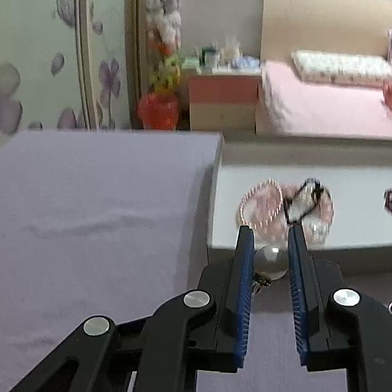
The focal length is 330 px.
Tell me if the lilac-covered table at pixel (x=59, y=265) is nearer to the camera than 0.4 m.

yes

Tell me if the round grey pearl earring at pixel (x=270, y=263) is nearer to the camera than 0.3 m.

yes

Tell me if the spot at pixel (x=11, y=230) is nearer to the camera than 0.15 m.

no

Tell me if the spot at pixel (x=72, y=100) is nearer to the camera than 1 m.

no

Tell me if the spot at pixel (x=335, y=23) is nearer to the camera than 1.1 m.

no

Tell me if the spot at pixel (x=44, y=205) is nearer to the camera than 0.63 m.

yes

